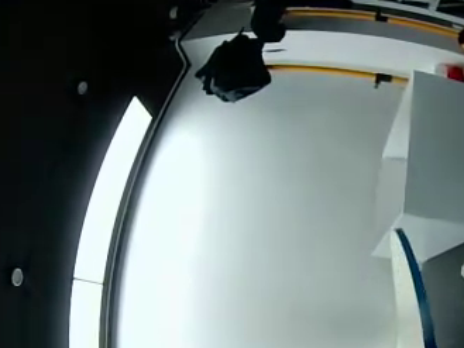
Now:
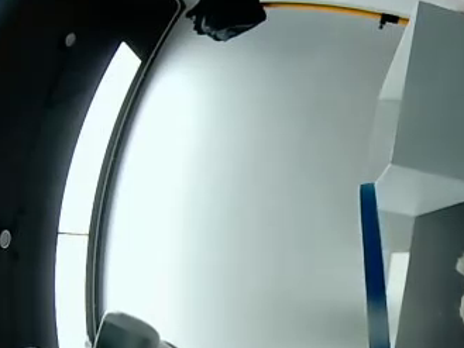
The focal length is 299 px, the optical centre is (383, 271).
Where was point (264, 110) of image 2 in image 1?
[272, 169]
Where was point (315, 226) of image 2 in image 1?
[325, 280]
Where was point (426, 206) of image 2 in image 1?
[432, 250]
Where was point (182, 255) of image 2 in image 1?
[196, 308]
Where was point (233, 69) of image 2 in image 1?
[240, 126]
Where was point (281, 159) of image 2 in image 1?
[290, 217]
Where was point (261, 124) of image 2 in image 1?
[270, 183]
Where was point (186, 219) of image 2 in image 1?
[200, 272]
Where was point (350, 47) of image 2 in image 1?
[349, 106]
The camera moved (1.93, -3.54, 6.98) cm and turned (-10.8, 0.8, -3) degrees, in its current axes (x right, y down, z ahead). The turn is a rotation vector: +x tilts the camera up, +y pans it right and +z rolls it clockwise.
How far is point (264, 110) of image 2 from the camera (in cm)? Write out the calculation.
Match in image 1: (272, 169)
Lens distortion: too large to triangulate
Depth by eye ≈ 140.2 cm
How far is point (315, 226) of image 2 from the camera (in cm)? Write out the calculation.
Match in image 1: (325, 280)
Lens distortion: small
Corrected for the turn = (325, 280) rotated by (10.8, -0.8, 3) degrees = (321, 220)
Disparity in x = 321 - 315 = 6 px, too small to triangulate
Depth by eye ≈ 153.0 cm
